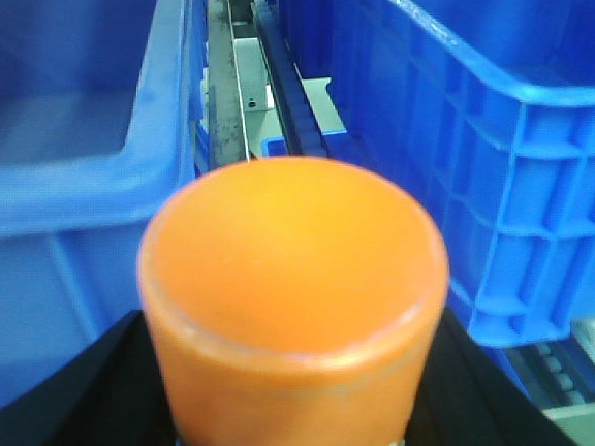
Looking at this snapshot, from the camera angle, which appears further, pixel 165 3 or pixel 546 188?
pixel 165 3

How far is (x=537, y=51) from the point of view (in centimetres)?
63.9

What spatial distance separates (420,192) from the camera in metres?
0.342

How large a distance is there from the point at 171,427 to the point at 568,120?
202 mm

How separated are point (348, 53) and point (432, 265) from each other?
1.367ft

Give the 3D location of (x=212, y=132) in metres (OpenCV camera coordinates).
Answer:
(-0.081, -0.086, 0.483)

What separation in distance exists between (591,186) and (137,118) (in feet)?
0.670

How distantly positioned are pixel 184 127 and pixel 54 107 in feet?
1.325

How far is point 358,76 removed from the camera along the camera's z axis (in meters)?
0.446

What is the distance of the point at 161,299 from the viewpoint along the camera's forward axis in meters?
0.072

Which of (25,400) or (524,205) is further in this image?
(524,205)

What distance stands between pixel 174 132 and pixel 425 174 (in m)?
0.194

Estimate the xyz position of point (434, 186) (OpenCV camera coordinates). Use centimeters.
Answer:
(8.2, -2.2, 31.6)

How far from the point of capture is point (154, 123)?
0.182 metres

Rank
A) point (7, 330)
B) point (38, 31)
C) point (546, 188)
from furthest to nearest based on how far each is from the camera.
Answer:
1. point (38, 31)
2. point (546, 188)
3. point (7, 330)

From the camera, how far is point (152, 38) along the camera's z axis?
24.0 cm

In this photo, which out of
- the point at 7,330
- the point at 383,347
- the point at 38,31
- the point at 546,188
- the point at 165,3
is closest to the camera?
the point at 383,347

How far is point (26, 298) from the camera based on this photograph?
0.188 m

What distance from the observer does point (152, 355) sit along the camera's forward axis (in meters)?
0.094

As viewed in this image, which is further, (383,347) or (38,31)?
(38,31)

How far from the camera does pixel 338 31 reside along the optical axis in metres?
0.487

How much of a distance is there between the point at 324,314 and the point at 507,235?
0.714 ft

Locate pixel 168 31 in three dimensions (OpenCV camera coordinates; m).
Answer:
(-0.063, -0.094, 0.248)
